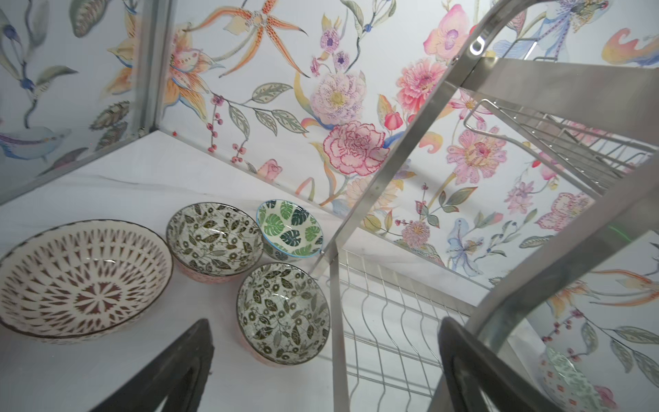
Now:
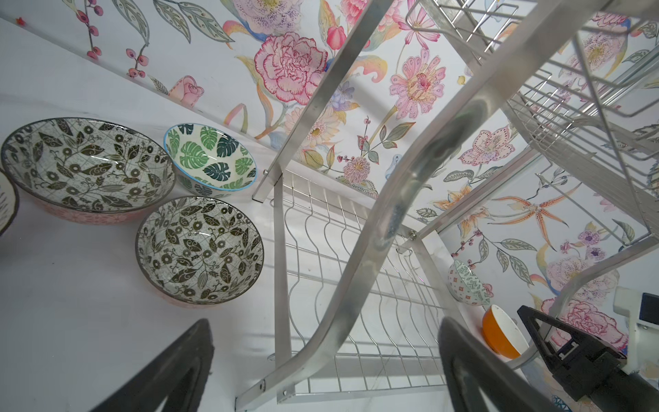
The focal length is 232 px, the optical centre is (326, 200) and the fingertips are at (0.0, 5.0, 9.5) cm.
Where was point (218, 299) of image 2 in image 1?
[291, 360]
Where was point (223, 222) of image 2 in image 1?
[296, 286]
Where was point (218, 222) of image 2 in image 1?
[292, 285]
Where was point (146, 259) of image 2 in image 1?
[240, 316]
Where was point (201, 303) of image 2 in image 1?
[278, 362]
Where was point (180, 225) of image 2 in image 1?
[263, 286]
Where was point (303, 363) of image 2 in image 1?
out of view
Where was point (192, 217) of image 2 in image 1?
[272, 280]
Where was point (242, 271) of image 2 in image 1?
[310, 335]
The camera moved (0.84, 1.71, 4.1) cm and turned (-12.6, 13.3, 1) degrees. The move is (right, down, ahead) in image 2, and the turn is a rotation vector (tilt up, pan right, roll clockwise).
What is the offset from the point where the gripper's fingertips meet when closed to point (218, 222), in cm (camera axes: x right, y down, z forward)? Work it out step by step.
Same point in image 1: (292, 285)
Lens distortion: small
Without the rotation = (292, 285) rotated by (12.6, -13.3, -1) degrees = (238, 235)
Parallax in x = 238 - 218 = 20 px
Pixels from centre = 238 - 326 = -88 px
Depth = (focal length * move right - pixels from centre * move ahead) / parallax = (232 * 0.84 - (-88) * 4.1) / 20 = (194.88 - (-360.8)) / 20 = 555.68 / 20 = 27.8 cm
Right of the camera ≈ -13.0 cm
Down from the camera ≈ 2.4 cm
Offset = (right, down, depth) - fingertips = (-13.0, 2.4, 27.8) - (0.0, 5.0, 9.5) = (-13.0, -2.6, 18.3) cm
If I closed now, would that point be between the fingertips? no
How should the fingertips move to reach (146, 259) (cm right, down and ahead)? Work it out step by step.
Same point in image 1: (240, 316)
Lens distortion: small
Without the rotation = (240, 316) rotated by (12.6, -13.3, -1) degrees = (184, 269)
Parallax in x = 184 - 146 = 38 px
Pixels from centre = 184 - 326 = -142 px
Depth = (focal length * move right - pixels from centre * move ahead) / parallax = (232 * 0.84 - (-142) * 4.1) / 38 = (194.88 - (-582.2)) / 38 = 777.08 / 38 = 20.4 cm
Right of the camera ≈ -15.9 cm
Down from the camera ≈ 4.9 cm
Offset = (right, down, depth) - fingertips = (-15.9, 4.9, 20.4) - (0.0, 5.0, 9.5) = (-15.9, -0.1, 10.9) cm
If I closed now, would that point be between the fingertips? no
